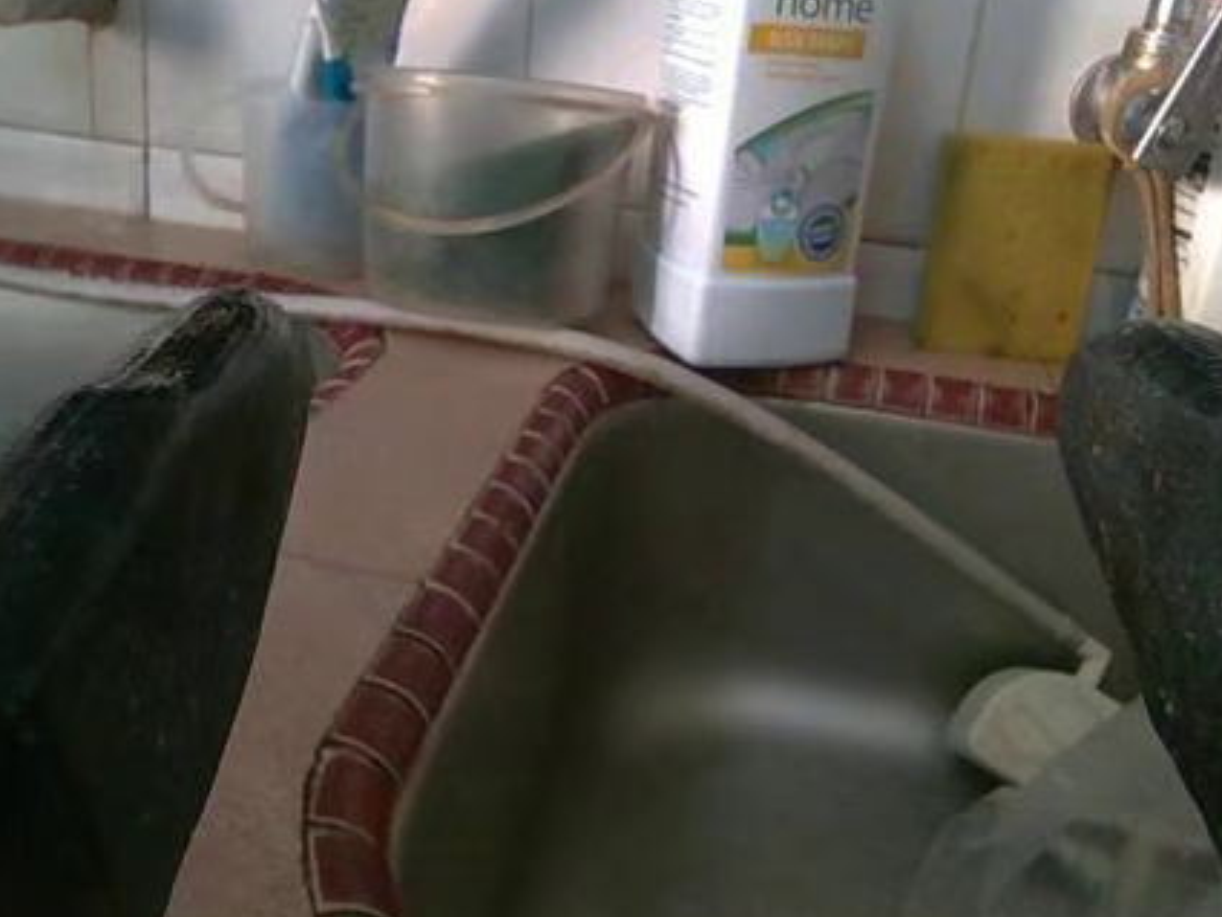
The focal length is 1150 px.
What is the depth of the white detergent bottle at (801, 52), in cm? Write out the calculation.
Actual size ≈ 8.4 cm
Edge pixels: (665, 39), (888, 61)
Apparent size = √((888 − 665)² + (61 − 39)²) = 224 px
Depth = focal length × actual size / apparent size = 1150 × 8.4 / 224 = 43.1 cm
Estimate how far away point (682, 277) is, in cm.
43.8
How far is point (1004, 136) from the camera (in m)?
0.47
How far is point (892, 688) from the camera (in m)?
0.47
